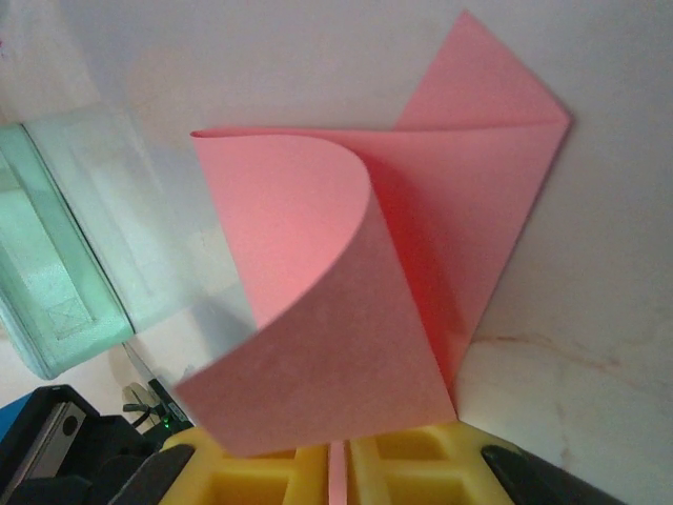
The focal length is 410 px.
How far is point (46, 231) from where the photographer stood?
1.258 ft

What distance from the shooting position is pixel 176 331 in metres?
0.255

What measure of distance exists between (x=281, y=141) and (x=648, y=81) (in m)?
0.051

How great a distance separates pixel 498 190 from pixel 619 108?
0.013 meters

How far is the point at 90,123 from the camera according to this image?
0.598 ft

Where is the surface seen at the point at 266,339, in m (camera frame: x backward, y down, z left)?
(-0.053, 0.011, 0.009)

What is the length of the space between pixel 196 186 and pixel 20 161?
0.380m

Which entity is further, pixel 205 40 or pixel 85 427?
pixel 85 427

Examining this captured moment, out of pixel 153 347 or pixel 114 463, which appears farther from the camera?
pixel 153 347

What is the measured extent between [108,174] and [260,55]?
164 mm

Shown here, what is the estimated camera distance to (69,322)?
391 millimetres

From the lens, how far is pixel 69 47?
15.5 cm

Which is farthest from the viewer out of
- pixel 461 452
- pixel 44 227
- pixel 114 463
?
pixel 44 227

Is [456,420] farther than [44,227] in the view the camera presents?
No

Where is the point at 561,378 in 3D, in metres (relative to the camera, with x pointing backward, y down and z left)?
(-0.051, 0.016, -0.028)

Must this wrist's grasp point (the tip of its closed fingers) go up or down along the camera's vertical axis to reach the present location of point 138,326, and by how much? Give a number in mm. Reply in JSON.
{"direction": "down", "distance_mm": 40}

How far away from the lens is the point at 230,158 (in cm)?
8.7

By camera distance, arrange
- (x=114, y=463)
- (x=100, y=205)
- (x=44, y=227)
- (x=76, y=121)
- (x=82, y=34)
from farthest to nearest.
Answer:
(x=44, y=227), (x=100, y=205), (x=76, y=121), (x=82, y=34), (x=114, y=463)

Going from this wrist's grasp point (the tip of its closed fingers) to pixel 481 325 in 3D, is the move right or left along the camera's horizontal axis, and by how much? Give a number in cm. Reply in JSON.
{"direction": "right", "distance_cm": 1.9}

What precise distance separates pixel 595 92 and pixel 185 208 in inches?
4.73

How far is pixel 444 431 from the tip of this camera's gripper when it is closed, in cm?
2.9

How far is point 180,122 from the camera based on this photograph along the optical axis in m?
0.105

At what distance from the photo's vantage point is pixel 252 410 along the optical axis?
0.056 meters

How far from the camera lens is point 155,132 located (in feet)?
0.401

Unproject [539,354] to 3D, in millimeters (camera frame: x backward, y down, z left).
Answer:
(-52, 13, -26)

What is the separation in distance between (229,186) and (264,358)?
0.167ft

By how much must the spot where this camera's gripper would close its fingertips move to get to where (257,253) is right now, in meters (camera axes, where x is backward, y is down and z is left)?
(-0.003, -0.034, 0.020)
